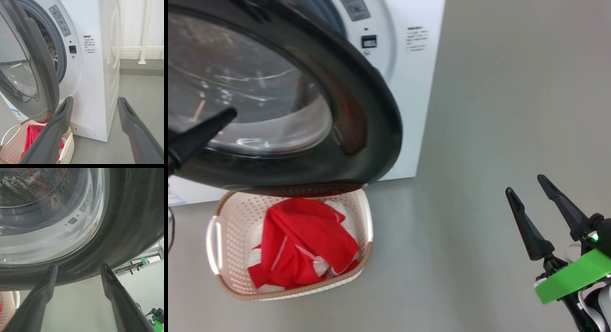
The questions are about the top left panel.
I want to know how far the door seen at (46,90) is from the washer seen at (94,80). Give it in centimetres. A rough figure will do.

Approximately 15 cm.

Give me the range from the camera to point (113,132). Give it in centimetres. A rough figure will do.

Its depth is about 53 cm.

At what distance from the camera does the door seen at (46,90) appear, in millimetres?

Around 242 mm.

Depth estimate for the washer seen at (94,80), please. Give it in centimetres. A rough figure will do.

About 33 cm from the camera.

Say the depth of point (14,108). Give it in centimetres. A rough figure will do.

It's 64 cm away.

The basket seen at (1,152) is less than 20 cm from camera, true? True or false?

False

